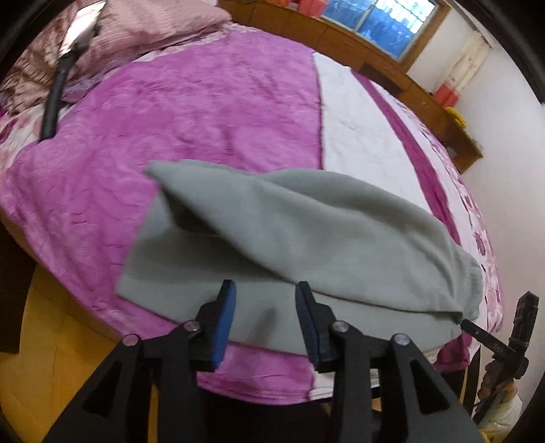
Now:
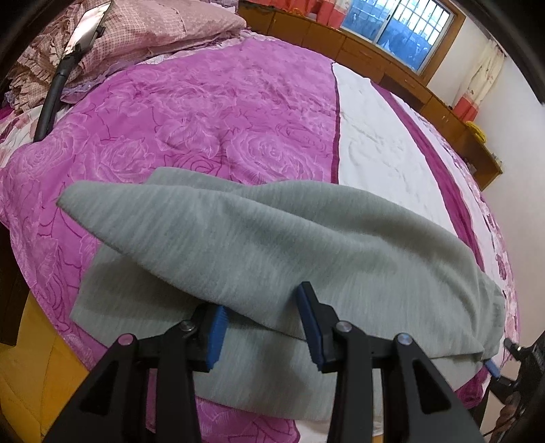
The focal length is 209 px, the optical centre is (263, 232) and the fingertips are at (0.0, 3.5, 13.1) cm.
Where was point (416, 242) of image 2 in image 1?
[393, 217]
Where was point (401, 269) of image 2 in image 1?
[381, 238]
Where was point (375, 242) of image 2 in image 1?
[360, 217]
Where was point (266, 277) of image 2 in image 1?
[279, 240]
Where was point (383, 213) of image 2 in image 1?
[367, 194]
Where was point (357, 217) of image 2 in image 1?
[346, 197]
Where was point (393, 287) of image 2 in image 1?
[375, 252]
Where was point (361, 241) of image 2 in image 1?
[349, 215]
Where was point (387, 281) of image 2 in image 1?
[370, 248]
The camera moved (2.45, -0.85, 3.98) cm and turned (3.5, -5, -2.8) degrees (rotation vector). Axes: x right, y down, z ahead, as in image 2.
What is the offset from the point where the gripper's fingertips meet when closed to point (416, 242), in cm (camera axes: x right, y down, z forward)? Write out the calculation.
In image 1: (393, 217)
Lens distortion: too large to triangulate
Depth by eye ≈ 16.3 cm
Right of the camera ≈ 14.7 cm
Down from the camera ≈ 1.0 cm
From the fingertips = (right, down, depth) − fingertips = (14.7, 1.0, 16.3) − (0.0, 3.5, 13.1) = (14.7, -2.5, 3.2) cm
Between the fingers? no
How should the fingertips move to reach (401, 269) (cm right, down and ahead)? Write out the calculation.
In image 1: (381, 238)
Lens distortion: too large to triangulate
Depth by eye ≈ 15.6 cm
Right of the camera ≈ 12.3 cm
Down from the camera ≈ 3.3 cm
From the fingertips = (right, down, depth) − fingertips = (12.3, 3.3, 15.6) − (0.0, 3.5, 13.1) = (12.3, -0.2, 2.5) cm
Between the fingers? no
